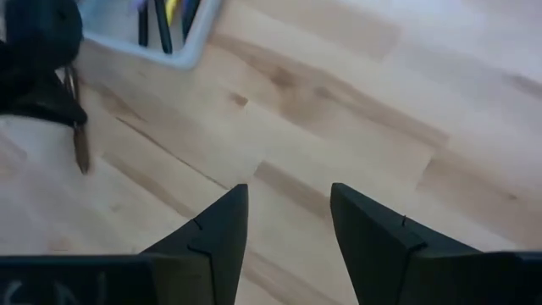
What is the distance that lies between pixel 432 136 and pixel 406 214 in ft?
0.236

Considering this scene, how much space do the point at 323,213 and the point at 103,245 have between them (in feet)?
0.729

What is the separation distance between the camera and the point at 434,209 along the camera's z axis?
23.1 cm

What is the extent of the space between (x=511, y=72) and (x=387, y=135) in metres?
0.118

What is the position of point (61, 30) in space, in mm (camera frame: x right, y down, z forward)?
(-162, -95, 213)

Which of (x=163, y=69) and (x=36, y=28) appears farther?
(x=163, y=69)

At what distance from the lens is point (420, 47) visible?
0.255 m

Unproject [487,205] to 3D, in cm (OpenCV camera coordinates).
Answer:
(17.9, 4.4, 22.5)

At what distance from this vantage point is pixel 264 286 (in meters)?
0.245

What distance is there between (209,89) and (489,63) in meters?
0.261

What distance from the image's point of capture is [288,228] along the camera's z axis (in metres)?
0.250

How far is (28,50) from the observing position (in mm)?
214

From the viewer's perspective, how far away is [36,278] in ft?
0.113

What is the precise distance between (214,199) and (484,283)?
9.52 inches

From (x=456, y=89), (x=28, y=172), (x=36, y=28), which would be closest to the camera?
(x=36, y=28)

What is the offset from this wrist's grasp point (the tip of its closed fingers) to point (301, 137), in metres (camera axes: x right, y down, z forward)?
(0.019, -0.032, 0.152)

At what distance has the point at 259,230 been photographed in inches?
10.01

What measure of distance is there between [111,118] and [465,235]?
35.9 cm

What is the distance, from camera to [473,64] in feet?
0.801

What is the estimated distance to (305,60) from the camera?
0.896 feet

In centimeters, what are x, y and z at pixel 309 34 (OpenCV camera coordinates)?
(4.0, -11.8, 27.7)

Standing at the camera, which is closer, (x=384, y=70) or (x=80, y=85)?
(x=384, y=70)

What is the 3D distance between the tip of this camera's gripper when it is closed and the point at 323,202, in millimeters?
147

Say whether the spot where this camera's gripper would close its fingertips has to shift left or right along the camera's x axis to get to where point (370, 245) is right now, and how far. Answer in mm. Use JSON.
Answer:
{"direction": "right", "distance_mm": 17}

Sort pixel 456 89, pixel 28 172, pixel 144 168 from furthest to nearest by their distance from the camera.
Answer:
pixel 28 172 → pixel 144 168 → pixel 456 89

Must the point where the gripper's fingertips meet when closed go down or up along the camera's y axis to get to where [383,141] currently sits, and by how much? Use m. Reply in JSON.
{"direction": "up", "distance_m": 0.028}

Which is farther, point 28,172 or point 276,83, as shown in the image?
point 28,172
